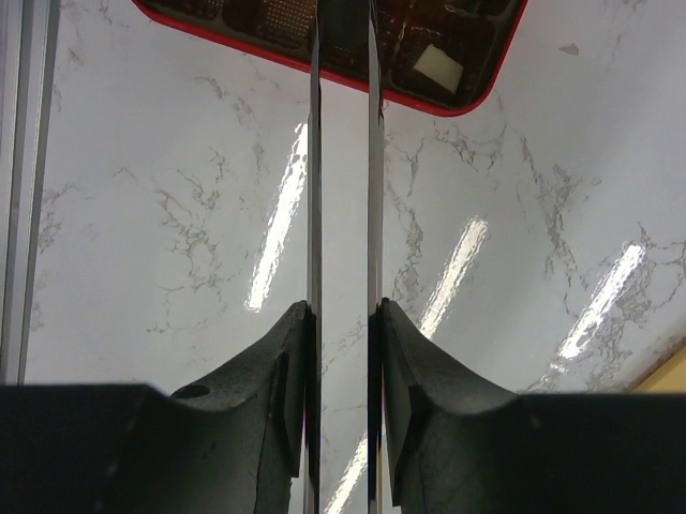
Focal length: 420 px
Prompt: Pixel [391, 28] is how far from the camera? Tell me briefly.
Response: Along the camera's viewing axis, pixel [391, 28] is 22.6 centimetres out.

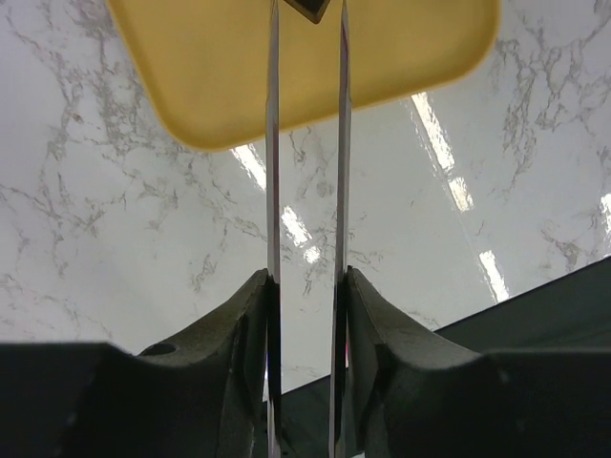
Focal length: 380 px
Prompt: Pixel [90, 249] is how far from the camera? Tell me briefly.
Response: Along the camera's viewing axis, pixel [90, 249] is 29.7 centimetres out.

